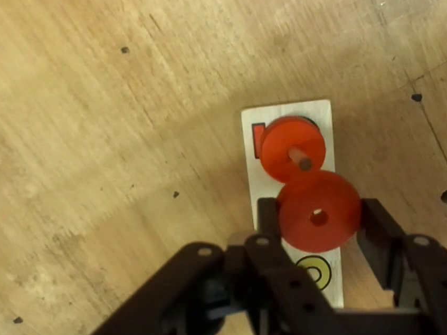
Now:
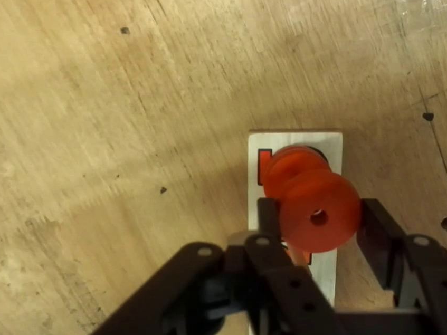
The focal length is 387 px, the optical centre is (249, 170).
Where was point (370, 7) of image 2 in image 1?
[350, 1]
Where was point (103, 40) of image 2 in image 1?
[106, 61]
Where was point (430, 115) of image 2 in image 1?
[418, 96]
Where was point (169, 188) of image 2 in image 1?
[181, 191]
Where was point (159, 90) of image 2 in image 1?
[162, 101]
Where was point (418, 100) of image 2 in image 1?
[405, 83]
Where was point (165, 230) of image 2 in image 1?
[182, 231]
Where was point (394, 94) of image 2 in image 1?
[382, 80]
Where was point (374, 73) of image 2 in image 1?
[361, 62]
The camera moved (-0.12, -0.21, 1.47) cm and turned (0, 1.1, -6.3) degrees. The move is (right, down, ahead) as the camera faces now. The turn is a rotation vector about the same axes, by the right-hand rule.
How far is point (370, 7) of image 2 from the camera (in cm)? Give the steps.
Match in image 1: (350, 1)
Lens distortion: small
Corrected for the turn = (350, 1) rotated by (0, -1.1, 6.3) degrees = (360, 14)
Disparity in x = 360 - 370 = -10 px
Pixels from centre = 360 - 249 = 111 px
Depth = (focal length * move right - pixels from centre * move ahead) / disparity = (387 * (-0.12) - 111 * 1.47) / (-10) = (-46.44 - 163.17) / (-10) = -209.61 / (-10) = 21.0 cm
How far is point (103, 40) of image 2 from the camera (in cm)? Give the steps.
Match in image 1: (106, 61)
Lens distortion: small
Corrected for the turn = (106, 61) rotated by (0, -1.1, 6.3) degrees = (110, 45)
Disparity in x = 110 - 103 = 7 px, too small to triangulate
Depth by eye ~ 21.3 cm
